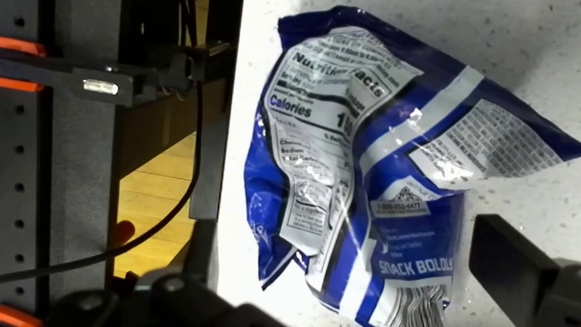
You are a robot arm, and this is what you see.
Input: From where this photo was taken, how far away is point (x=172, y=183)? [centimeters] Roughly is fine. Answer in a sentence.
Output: The distance from the camera to point (x=172, y=183) is 120 cm.
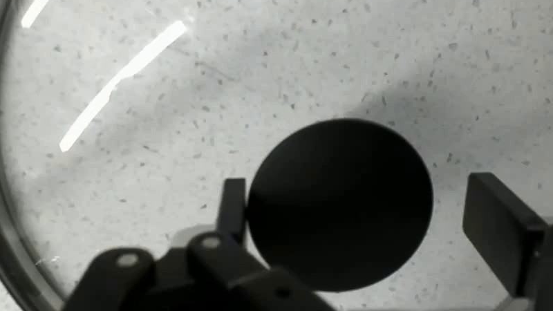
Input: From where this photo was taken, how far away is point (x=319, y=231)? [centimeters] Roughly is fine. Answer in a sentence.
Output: The distance from the camera to point (x=319, y=231) is 16 cm.
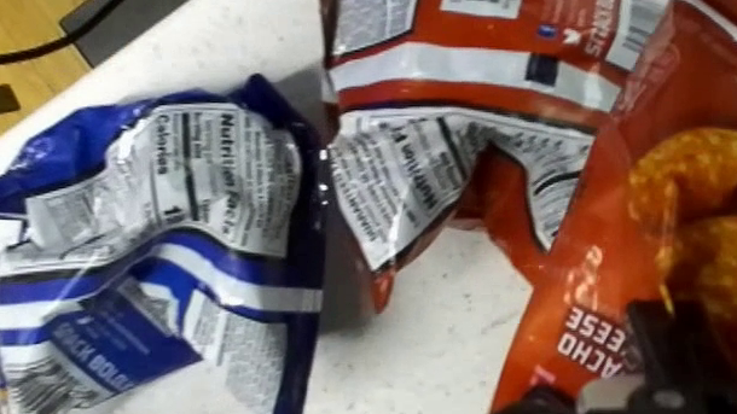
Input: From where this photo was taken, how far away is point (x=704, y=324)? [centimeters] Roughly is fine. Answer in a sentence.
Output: The distance from the camera to point (x=704, y=324) is 15 cm.
